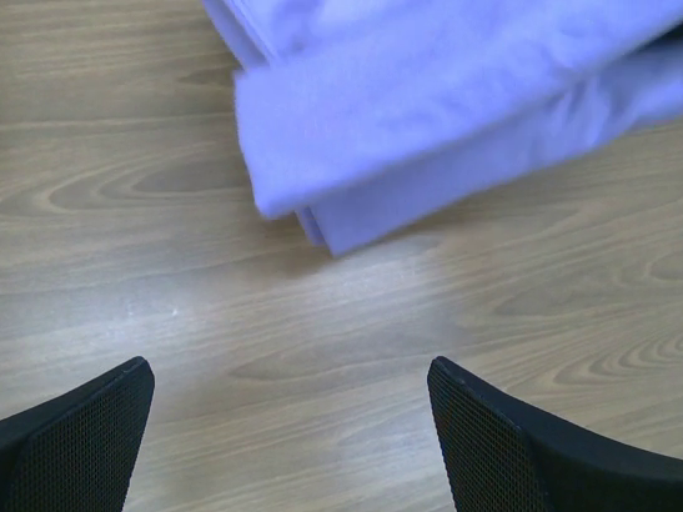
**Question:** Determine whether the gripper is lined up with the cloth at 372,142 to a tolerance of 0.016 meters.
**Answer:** no

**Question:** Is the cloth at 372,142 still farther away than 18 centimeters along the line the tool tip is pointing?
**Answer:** no

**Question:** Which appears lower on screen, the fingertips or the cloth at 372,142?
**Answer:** the fingertips

